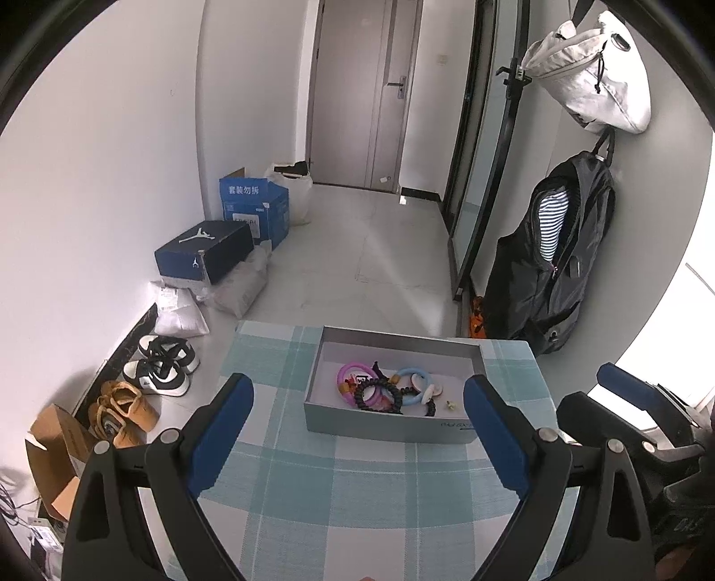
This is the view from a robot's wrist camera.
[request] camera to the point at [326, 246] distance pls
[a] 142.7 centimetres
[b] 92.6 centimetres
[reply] a
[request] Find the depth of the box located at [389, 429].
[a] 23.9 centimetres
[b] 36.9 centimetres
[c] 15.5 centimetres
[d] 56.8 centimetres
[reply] a
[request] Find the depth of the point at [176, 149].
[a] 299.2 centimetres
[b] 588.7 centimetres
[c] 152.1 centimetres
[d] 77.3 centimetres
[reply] d
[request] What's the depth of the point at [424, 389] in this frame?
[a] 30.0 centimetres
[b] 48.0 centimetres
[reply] a
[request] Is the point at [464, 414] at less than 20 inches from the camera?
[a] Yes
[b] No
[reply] a
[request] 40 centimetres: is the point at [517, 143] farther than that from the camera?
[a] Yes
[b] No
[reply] a
